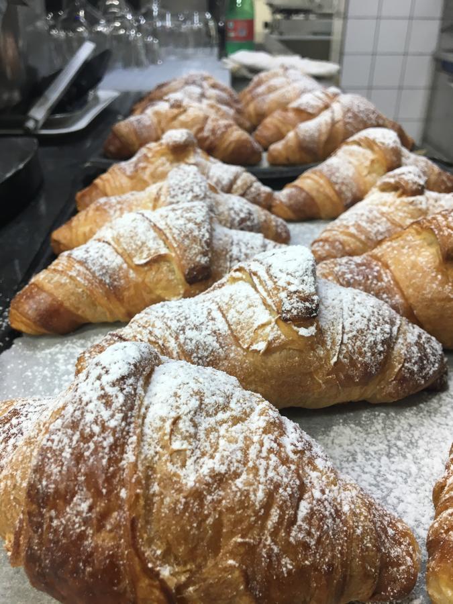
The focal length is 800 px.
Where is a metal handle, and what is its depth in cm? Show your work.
Location: (57, 88)
Endpoints: (26, 129), (91, 41)
Size in the image = sqrt((91 - 26)**2 + (129 - 41)**2) = 109 px
Real size ~ 13.9 cm
Distance from the camera = focal length * real size / size in the image = 800 * 13.9 / 109 = 102.0 cm
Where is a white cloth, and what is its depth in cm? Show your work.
Location: (277, 61)
Endpoints: (223, 60), (339, 68)
Size in the image = sqrt((339 - 223)**2 + (68 - 60)**2) = 116 px
Real size ~ 21.2 cm
Distance from the camera = focal length * real size / size in the image = 800 * 21.2 / 116 = 146.2 cm
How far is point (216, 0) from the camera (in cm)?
188.9
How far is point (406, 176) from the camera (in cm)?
75.7
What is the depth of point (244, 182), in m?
0.839
